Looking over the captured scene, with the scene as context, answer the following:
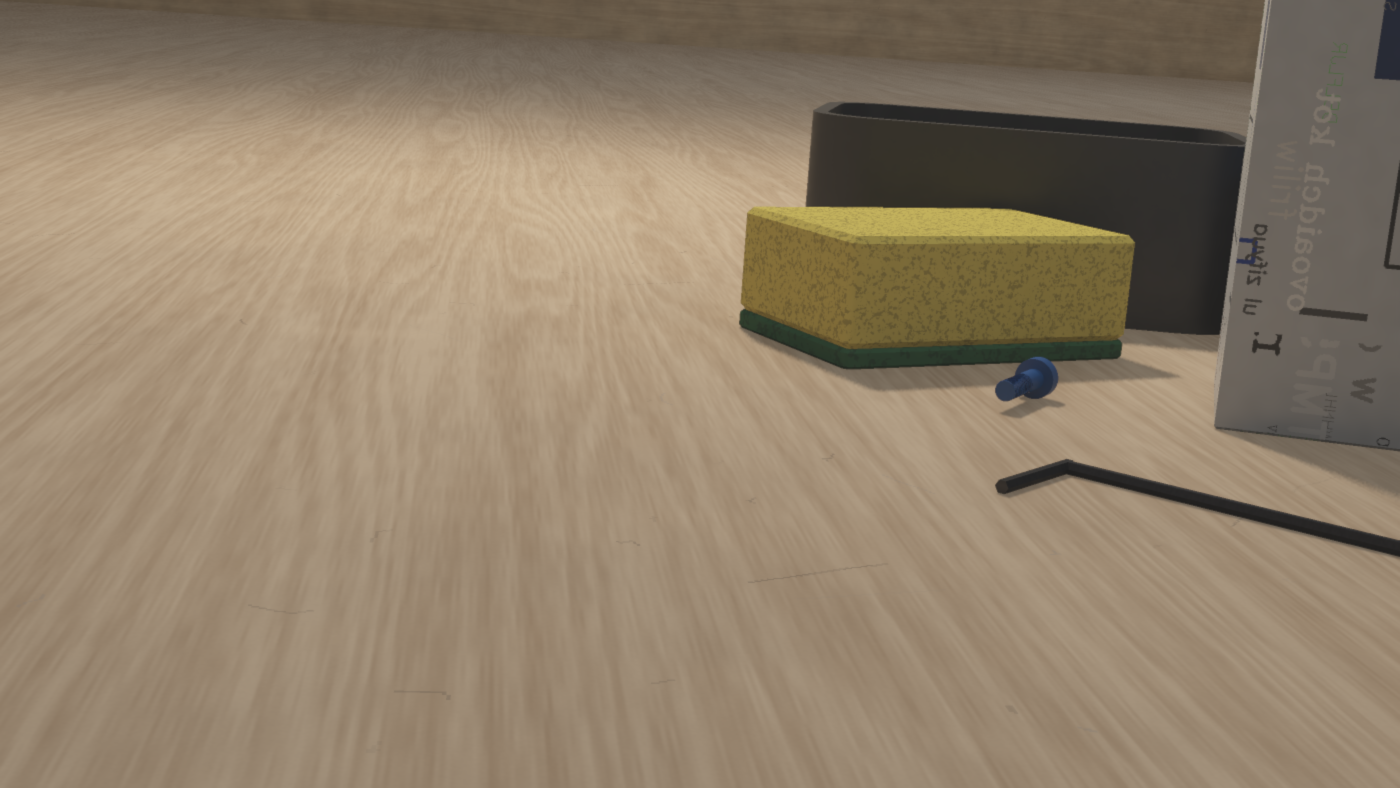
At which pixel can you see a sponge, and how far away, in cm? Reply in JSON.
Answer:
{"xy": [933, 286], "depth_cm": 52.2}

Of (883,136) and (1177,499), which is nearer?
(1177,499)

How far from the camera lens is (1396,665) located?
0.986ft

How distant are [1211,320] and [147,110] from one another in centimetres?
87.4

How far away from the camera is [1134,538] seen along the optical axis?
1.197 feet

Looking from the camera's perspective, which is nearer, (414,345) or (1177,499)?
(1177,499)

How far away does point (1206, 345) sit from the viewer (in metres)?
0.60

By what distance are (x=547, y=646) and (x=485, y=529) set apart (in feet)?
0.21

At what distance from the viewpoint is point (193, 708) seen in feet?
0.82

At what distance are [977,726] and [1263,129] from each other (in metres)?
0.25

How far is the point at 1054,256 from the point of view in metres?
0.54

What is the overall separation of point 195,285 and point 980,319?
256 mm

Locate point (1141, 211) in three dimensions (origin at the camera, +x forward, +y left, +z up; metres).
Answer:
(0.610, -0.153, 0.063)

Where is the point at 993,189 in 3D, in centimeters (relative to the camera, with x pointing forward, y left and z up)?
(61.7, -10.3, 7.2)

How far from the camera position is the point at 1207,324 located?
61.8 centimetres

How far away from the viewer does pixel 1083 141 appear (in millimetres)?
609

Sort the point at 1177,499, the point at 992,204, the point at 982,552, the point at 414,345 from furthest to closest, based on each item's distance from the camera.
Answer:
the point at 992,204
the point at 414,345
the point at 1177,499
the point at 982,552

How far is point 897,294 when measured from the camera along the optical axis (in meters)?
0.52
